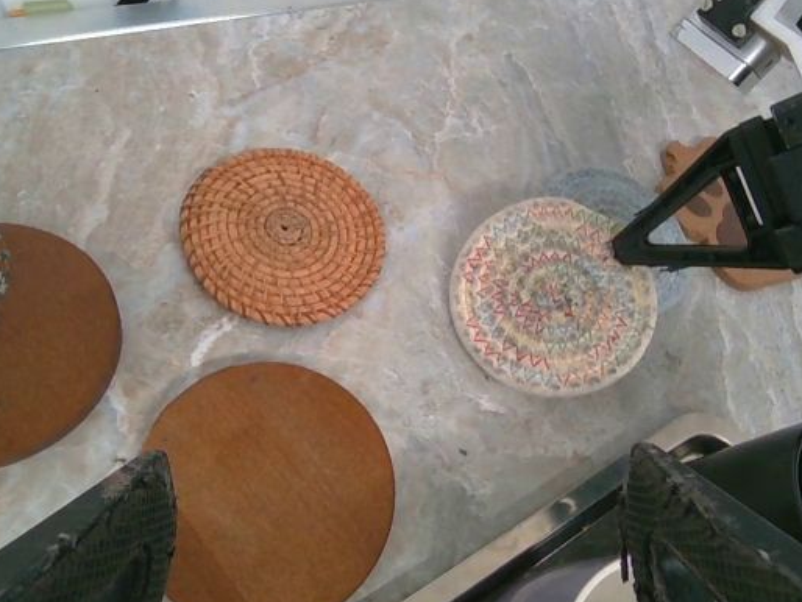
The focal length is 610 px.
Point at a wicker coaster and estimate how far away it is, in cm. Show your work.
Pixel: (283, 234)
Edges: (181, 237), (383, 237)
Size in the image = 383 − 181 = 202 px
True size ≈ 10.5 cm
Distance = focal length × true size / size in the image = 610 × 10.5 / 202 = 31.7 cm
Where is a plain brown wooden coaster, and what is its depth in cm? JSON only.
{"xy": [5, 314], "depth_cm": 26.0}
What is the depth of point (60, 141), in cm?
31.9
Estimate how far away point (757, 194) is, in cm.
24.9
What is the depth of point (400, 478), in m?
0.283
